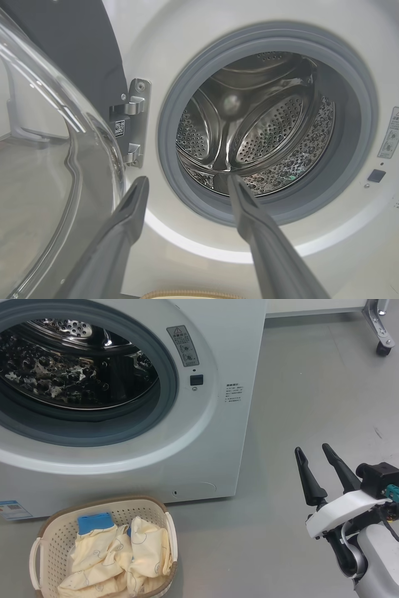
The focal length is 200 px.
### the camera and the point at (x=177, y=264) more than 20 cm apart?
Yes.

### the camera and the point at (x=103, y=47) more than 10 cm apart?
Yes.

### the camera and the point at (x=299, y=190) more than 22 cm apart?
Yes.

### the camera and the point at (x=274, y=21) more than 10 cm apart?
Yes.

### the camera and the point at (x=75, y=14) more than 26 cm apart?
No.

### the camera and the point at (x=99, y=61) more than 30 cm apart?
No.

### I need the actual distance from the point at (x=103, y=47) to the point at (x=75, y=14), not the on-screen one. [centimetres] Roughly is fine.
The distance from the point at (x=103, y=47) to the point at (x=75, y=14) is 3 cm.

